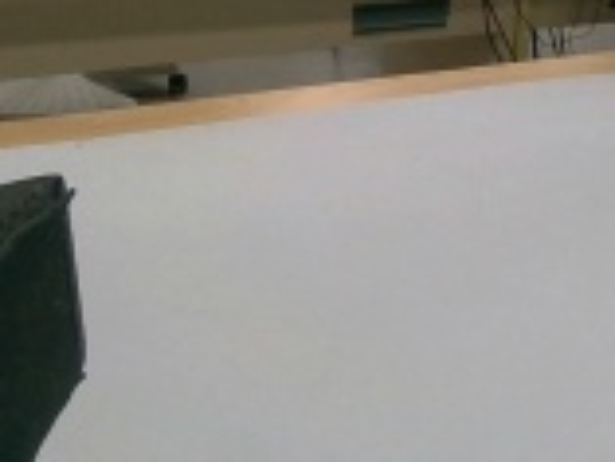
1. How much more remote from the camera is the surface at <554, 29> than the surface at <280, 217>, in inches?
~55.2 in
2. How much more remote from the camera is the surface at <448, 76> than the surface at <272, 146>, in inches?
~6.7 in
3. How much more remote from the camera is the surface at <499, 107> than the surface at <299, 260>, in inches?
~6.2 in
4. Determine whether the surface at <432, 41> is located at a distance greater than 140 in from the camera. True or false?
false
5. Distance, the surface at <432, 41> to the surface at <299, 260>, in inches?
~57.7 in
